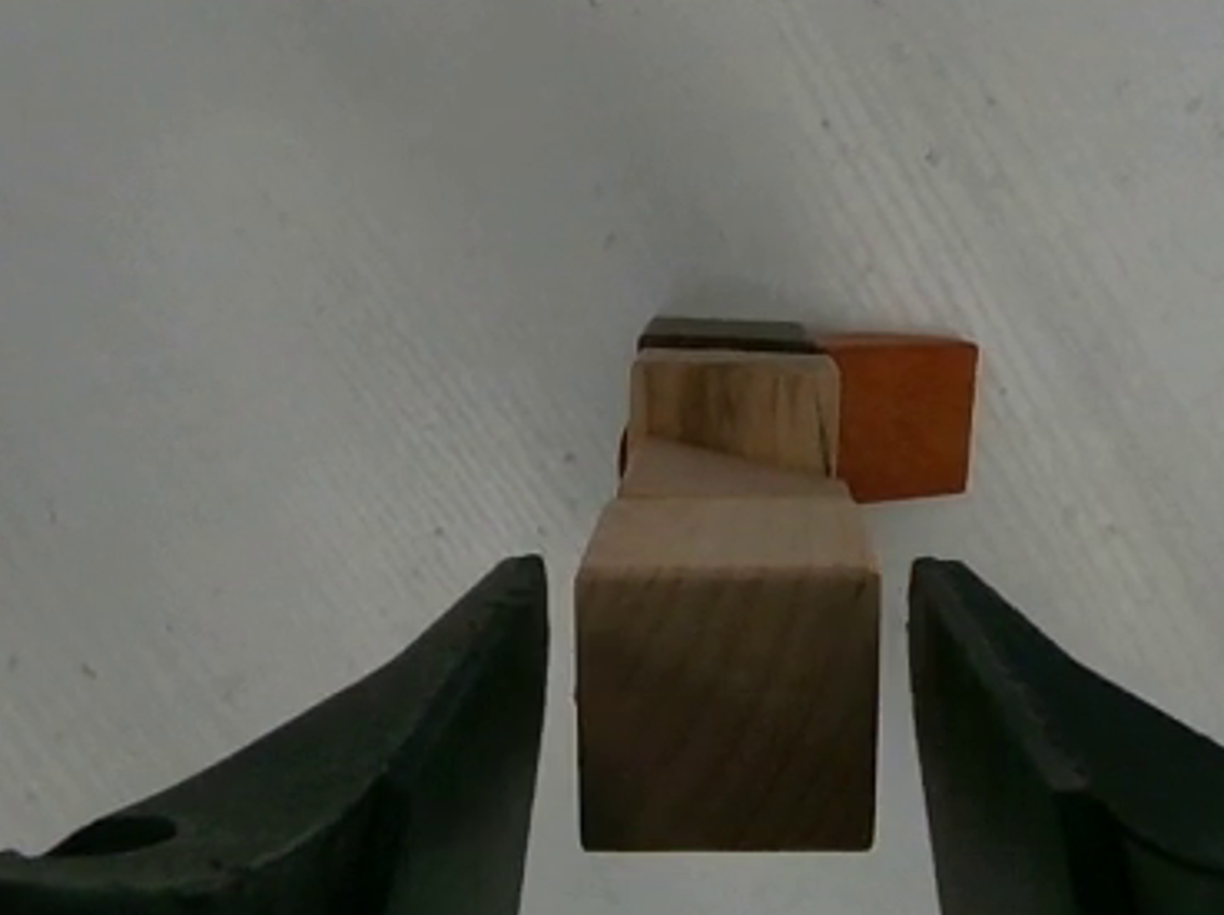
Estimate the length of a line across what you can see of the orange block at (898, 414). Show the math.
Real size ≈ 3.1 cm
Endpoints: (898, 333), (898, 498)
Apparent size = 498 - 333 = 165 px
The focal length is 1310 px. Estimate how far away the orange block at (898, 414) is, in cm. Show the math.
Depth = focal length × real size / apparent size = 1310 × 3.1 / 165 = 24.6 cm
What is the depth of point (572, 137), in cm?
24.7
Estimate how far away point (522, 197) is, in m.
0.25
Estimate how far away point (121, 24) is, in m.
0.24
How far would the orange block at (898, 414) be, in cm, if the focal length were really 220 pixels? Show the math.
Depth = focal length × real size / apparent size = 220 × 3.1 / 165 = 4.1 cm
